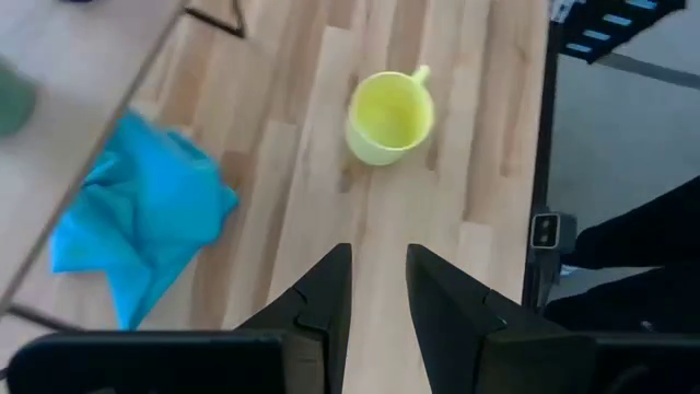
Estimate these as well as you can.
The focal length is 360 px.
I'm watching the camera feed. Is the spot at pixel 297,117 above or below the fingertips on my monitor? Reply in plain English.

The spot at pixel 297,117 appears above the fingertips in the image.

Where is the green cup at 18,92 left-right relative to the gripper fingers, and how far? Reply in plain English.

It's 9.7 in to the left.

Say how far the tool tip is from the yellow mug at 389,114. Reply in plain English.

About 14.4 in.

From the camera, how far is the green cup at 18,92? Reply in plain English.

Estimated at 9.7 in.

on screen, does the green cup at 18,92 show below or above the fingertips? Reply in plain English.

The green cup at 18,92 appears above the fingertips in the picture.

